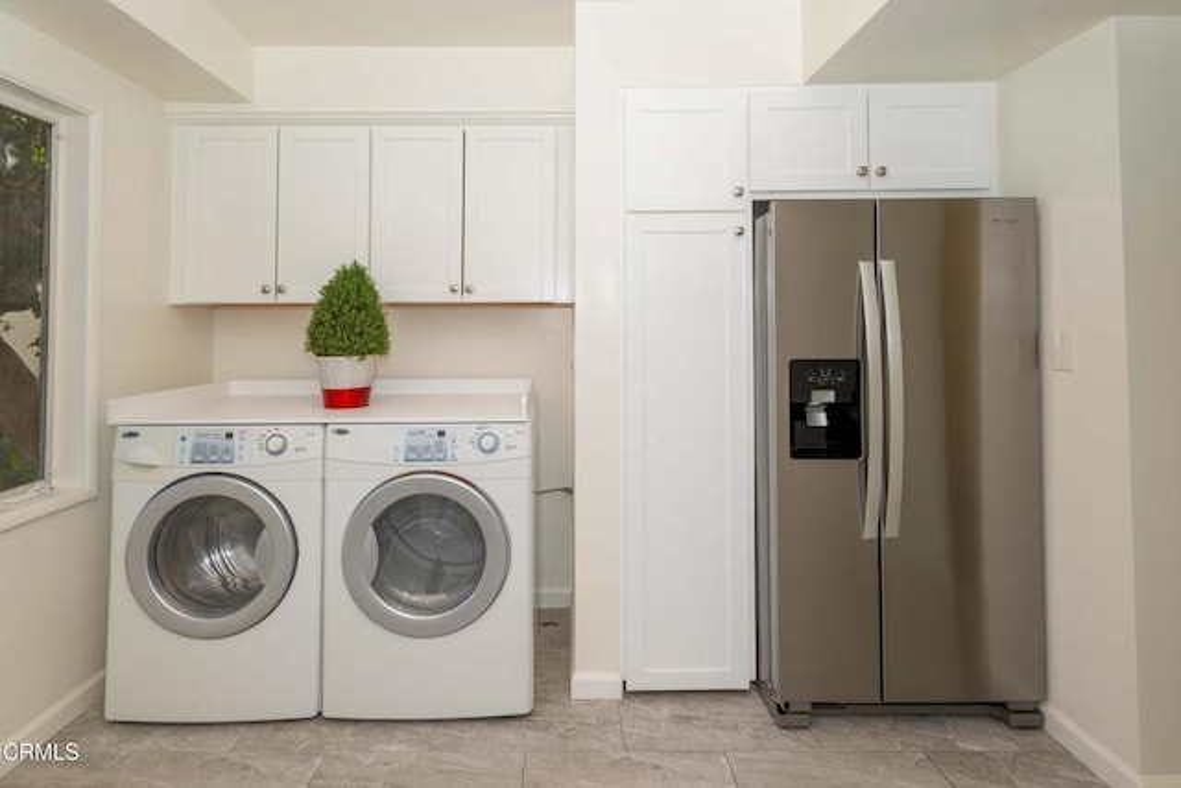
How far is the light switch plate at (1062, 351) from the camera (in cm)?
213.7
